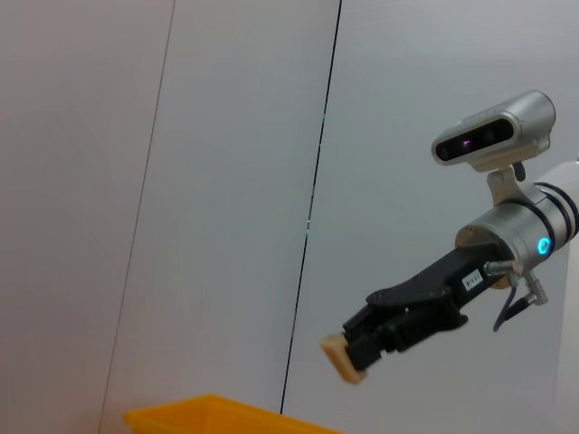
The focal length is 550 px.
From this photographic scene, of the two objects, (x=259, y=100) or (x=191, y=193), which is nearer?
(x=191, y=193)

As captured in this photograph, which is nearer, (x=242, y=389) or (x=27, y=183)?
(x=27, y=183)

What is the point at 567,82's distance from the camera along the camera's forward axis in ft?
2.762

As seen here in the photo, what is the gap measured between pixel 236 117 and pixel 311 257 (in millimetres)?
305

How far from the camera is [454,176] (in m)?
0.880

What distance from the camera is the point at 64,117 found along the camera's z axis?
0.508 metres

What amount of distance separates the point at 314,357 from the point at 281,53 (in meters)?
0.492

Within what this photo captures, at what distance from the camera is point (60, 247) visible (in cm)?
51.6

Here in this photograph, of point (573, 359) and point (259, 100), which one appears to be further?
point (573, 359)

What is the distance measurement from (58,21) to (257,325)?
1.677 ft

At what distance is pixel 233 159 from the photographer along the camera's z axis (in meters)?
0.754

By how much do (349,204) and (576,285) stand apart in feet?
5.519

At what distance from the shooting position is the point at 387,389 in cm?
86.2

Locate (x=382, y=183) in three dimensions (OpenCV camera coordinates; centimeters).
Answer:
(16.6, -6.0, 92.4)

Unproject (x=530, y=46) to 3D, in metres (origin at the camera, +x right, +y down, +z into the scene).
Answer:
(0.387, -0.271, 0.871)

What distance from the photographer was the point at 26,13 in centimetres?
46.4

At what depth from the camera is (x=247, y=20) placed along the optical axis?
0.757m
